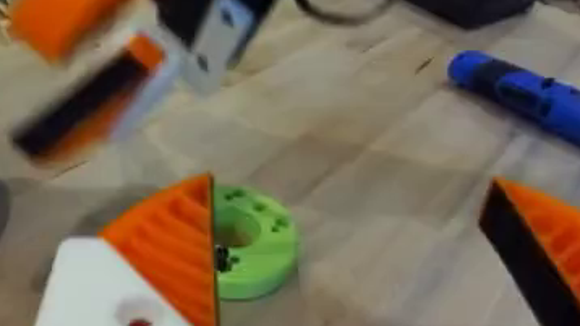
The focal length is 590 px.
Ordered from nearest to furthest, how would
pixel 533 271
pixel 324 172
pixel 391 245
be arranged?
pixel 533 271
pixel 391 245
pixel 324 172

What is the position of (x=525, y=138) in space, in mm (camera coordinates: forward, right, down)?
(584, 218, -23)

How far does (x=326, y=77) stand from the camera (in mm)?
605

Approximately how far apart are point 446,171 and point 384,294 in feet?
0.54

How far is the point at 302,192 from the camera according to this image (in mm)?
452

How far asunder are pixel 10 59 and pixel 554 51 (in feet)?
2.09

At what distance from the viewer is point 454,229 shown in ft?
1.49

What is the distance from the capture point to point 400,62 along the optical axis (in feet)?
2.18

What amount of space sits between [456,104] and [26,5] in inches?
19.96

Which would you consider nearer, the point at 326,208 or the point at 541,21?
the point at 326,208

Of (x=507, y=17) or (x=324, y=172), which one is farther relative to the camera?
(x=507, y=17)

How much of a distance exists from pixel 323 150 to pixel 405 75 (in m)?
0.19

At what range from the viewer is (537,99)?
1.905 feet

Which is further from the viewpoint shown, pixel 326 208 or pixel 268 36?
pixel 268 36

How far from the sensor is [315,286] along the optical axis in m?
0.38

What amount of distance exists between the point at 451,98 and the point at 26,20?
0.51 m

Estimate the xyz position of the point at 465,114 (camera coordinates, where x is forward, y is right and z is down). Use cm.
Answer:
(60.2, 16.9, -4.7)

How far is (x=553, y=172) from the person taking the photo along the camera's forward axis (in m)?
0.55

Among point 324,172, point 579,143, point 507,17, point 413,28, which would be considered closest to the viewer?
point 324,172

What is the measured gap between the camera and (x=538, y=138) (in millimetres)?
588

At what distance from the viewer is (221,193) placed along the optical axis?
1.316 feet

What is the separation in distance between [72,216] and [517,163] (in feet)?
1.25

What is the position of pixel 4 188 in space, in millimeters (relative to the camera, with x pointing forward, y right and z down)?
(388, -198, 18)
